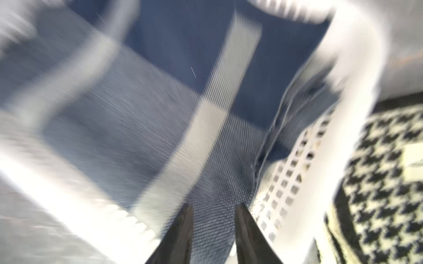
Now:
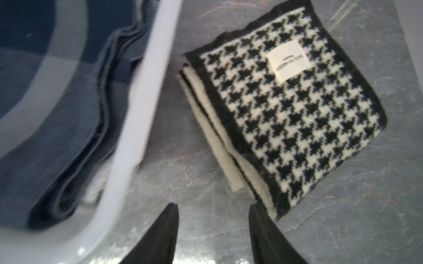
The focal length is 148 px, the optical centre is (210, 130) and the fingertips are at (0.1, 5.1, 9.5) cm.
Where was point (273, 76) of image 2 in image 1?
[401, 171]
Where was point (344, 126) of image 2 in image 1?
out of view
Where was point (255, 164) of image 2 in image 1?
[359, 257]
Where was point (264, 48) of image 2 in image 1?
[401, 137]
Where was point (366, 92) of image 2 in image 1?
out of view
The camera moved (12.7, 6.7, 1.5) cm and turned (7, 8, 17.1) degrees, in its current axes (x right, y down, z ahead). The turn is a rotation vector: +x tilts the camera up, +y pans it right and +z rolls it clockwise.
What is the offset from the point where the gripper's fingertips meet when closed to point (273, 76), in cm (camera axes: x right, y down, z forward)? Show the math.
Match in image 1: (401, 171)
Lens distortion: small
With the camera's turn undone = (401, 171) rotated by (-7, -8, -17.1) degrees = (362, 135)
Parallax in x = 362 − 273 = 89 px
Pixels from centre = 362 − 210 = 152 px
Depth = (focal length × move right − pixels from centre × move ahead) ÷ parallax = (148 × 12.7 − 152 × 1.5) ÷ 89 = (1879.6 − 228) ÷ 89 = 1651.6 ÷ 89 = 18.6 cm
Right of the camera ≈ 7.8 cm
Down from the camera ≈ -6.3 cm
Offset = (right, down, depth) − fingertips = (7.8, -6.3, 18.6) − (0.1, 5.1, 9.5) = (7.7, -11.4, 9.1) cm
Between the fingers? no
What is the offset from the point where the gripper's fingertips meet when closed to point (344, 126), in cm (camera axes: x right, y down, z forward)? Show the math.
Match in image 1: out of view, so can't triangulate
Depth ≈ 17.4 cm
Right of the camera = (x − centre x) × depth ÷ focal length = (344 − 210) × 17.4 ÷ 148 = 15.8 cm
Down from the camera = (y − centre y) × depth ÷ focal length = (126 − 130) × 17.4 ÷ 148 = -0.5 cm
Offset = (right, down, depth) − fingertips = (15.8, -0.5, 17.4) − (0.1, 5.1, 9.5) = (15.7, -5.6, 7.9) cm
Between the fingers? no
